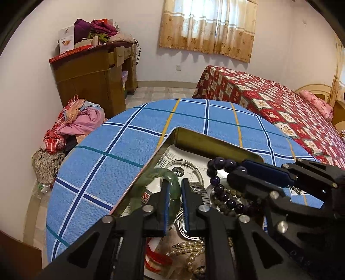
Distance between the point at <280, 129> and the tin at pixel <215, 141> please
roughly 14.5 inches
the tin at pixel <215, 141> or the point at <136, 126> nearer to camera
the tin at pixel <215, 141>
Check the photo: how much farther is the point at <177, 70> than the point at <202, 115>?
roughly 61.5 inches
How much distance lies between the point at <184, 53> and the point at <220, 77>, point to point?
roughly 49.7 inches
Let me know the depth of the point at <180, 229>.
roughly 5.3 inches
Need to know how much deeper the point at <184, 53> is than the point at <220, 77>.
roughly 32.8 inches
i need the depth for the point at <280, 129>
roughly 14.2 inches
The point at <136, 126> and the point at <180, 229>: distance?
roughly 8.0 inches
